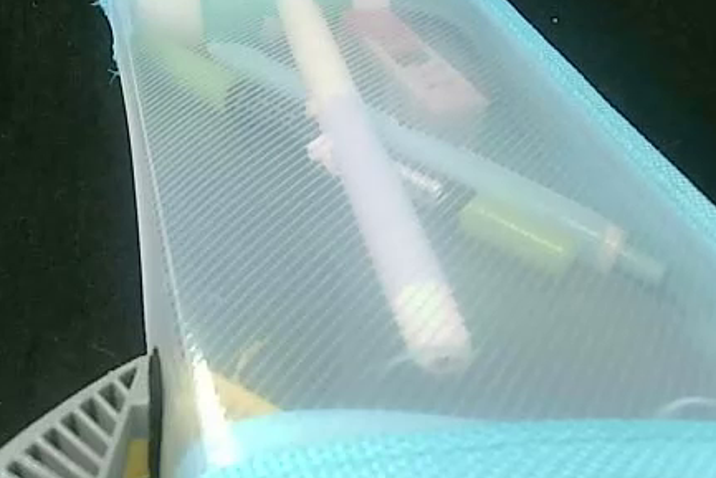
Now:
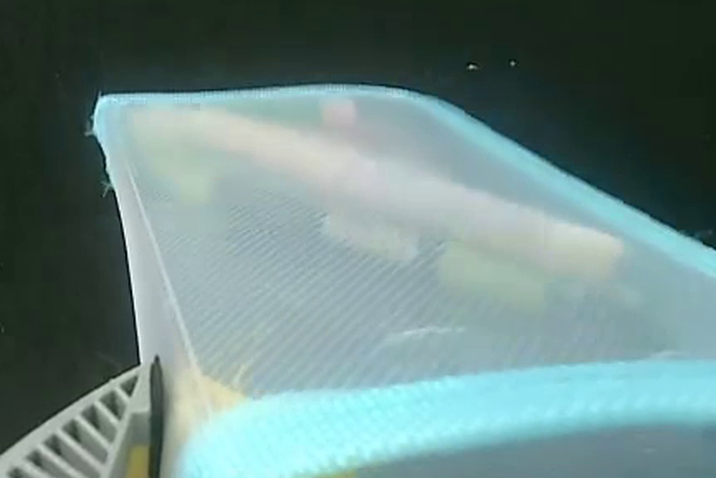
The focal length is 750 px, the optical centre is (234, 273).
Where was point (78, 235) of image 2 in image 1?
[51, 189]
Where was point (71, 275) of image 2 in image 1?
[42, 235]
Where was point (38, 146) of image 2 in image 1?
[9, 84]
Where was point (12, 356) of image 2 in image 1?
out of view
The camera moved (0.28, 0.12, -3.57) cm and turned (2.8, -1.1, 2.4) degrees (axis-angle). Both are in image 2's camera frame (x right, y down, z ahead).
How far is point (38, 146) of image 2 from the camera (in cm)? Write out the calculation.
Match in image 1: (9, 84)
Lens distortion: small
Corrected for the turn = (9, 84) rotated by (-2.8, 1.1, -2.4) degrees = (20, 133)
Shift in x = 20 - 38 = -18 px
Pixels from centre = 20 - 234 = -214 px
Depth = (focal length × move right - pixels from centre × move ahead) / shift = (750 × 0.28 - (-214) × (-3.57)) / (-18) = (210 - 763.98) / (-18) = -553.98 / (-18) = 30.8 cm
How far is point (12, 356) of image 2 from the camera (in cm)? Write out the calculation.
Match in image 1: out of view, so can't triangulate
Depth by eye ≈ 28.2 cm
